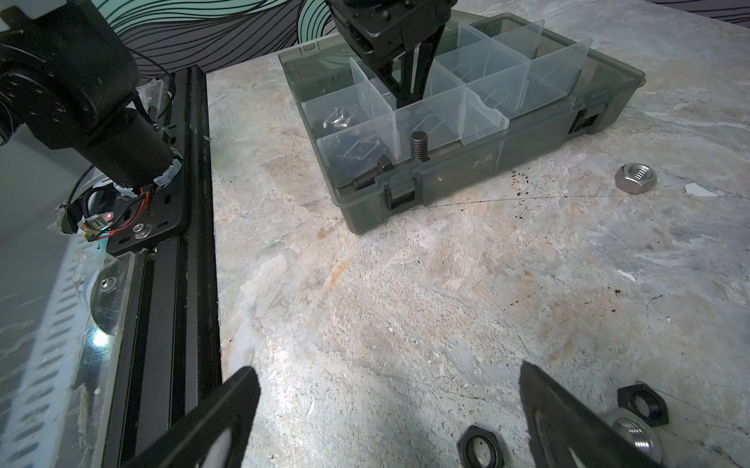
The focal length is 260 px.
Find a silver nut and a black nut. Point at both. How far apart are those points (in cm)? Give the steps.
Silver nut: at (636, 176), depth ≈ 22.2 cm
Black nut: at (657, 418), depth ≈ 13.8 cm
Difference across the image ≈ 15.2 cm
Depth difference = 22.2 - 13.8 = 8.4 cm
Distance = √(difference across the image² + depth difference²) = √(15.2² + 8.4²) = 17.4 cm
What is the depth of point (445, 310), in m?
0.189
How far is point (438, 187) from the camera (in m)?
0.230
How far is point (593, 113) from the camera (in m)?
0.237
